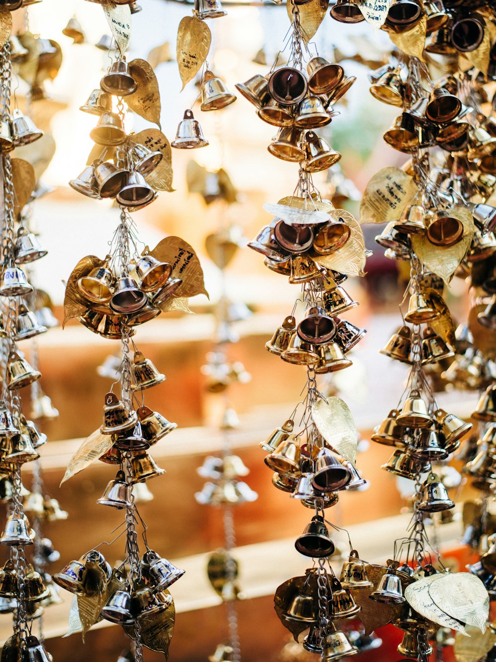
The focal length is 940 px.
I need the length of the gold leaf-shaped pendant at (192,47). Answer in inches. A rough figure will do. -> Around 3 in long.
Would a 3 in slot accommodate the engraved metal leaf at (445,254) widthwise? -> Yep
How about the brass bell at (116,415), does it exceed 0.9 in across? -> Yep
